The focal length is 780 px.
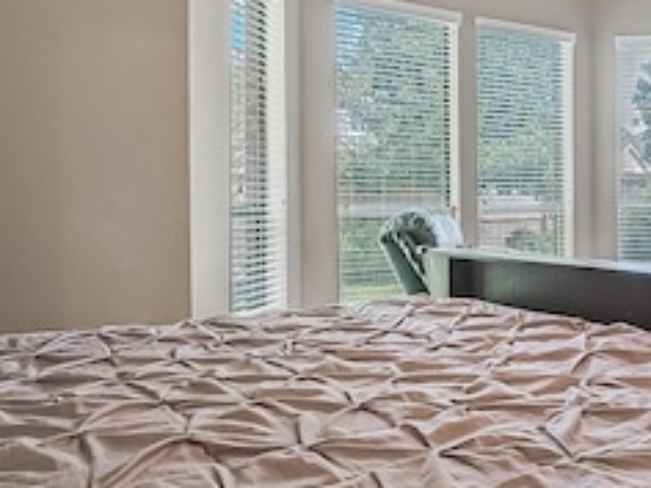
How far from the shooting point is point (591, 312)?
2165 millimetres

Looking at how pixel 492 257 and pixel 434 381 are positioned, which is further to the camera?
pixel 492 257

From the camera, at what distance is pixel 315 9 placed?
453 centimetres

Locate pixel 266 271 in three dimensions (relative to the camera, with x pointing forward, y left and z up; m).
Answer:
(4.32, 0.26, -0.14)

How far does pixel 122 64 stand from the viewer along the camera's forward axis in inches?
134

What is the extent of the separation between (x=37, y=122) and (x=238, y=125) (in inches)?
39.2

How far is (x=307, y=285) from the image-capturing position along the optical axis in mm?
4594

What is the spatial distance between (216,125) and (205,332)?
176 centimetres

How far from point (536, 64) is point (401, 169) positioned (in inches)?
53.3

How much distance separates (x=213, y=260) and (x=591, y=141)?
3013mm

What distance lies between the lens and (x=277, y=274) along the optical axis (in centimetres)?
441

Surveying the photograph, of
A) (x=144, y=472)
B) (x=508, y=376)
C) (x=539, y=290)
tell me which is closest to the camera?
(x=144, y=472)

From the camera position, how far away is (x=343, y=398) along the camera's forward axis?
1424 mm

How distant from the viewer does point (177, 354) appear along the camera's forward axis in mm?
1905

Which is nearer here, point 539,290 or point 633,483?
point 633,483

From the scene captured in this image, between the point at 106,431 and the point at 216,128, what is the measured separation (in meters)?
2.59

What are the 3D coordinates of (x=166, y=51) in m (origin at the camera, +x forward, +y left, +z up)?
(3.42, 0.61, 0.80)

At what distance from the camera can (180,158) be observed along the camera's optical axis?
3455 mm

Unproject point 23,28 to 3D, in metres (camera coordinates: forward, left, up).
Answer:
(3.29, 1.09, 0.83)

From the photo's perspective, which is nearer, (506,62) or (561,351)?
(561,351)

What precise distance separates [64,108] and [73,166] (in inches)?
8.9

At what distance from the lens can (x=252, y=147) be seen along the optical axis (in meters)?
4.23

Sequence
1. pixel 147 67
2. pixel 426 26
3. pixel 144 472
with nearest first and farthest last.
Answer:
pixel 144 472 < pixel 147 67 < pixel 426 26
